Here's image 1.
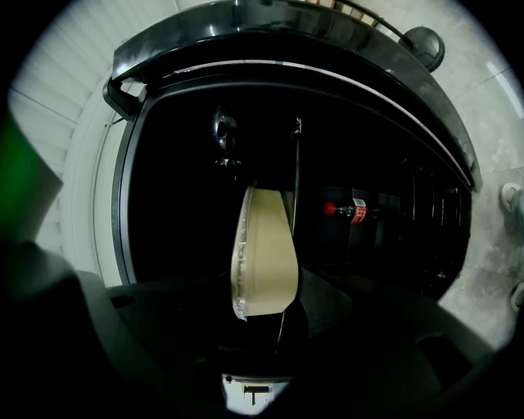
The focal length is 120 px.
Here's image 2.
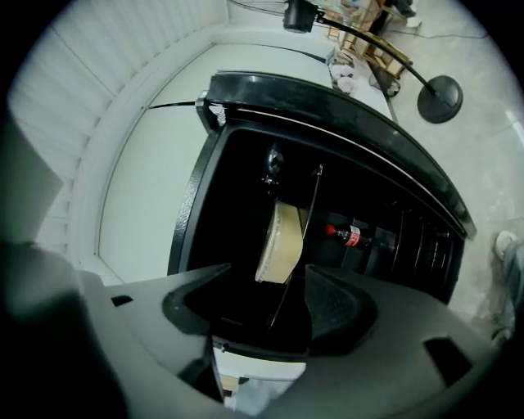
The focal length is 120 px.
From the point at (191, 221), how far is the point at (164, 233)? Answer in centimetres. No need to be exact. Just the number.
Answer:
83
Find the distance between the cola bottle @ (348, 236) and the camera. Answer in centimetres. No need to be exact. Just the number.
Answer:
28
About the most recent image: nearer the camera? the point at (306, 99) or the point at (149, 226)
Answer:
point at (306, 99)
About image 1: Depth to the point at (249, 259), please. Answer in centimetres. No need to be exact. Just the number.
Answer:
9
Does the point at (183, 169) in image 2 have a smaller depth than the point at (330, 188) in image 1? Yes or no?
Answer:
no
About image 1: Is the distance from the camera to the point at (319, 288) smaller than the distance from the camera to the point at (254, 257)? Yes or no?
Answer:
yes
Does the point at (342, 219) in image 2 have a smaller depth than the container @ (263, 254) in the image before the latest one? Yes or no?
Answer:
no
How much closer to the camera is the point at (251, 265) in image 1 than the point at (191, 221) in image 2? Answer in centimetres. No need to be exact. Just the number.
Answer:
7
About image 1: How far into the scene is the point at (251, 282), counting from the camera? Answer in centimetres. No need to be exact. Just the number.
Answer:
8
